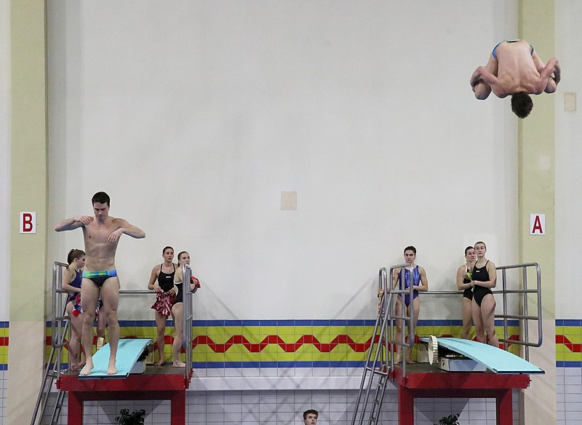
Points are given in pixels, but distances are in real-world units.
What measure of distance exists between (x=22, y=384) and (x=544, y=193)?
7.26 metres

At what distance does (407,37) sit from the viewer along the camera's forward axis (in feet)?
31.9

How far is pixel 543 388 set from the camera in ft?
30.5

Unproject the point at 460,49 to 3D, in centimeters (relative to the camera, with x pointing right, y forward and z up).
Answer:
(235, 975, 226)

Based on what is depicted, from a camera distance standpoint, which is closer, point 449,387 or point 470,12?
point 449,387

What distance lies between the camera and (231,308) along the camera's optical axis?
9.38m

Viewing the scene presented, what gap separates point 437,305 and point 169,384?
3.75 meters

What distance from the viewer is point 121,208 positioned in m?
9.37

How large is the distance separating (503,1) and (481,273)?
152 inches

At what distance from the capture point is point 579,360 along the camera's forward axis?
9.47 metres

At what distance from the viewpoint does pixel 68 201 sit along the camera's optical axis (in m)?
9.34

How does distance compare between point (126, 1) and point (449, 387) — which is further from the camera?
point (126, 1)

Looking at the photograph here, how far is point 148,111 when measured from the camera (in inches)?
373

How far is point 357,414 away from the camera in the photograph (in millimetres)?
9375

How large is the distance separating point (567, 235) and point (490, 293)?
1579 mm

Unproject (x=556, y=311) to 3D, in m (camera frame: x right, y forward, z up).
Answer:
(3.57, 9.49, -1.34)

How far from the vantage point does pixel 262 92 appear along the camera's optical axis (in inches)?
377

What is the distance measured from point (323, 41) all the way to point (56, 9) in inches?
143

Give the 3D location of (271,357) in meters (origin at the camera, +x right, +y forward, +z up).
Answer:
(-0.26, 9.34, -1.92)

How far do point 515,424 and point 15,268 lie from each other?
6885 millimetres
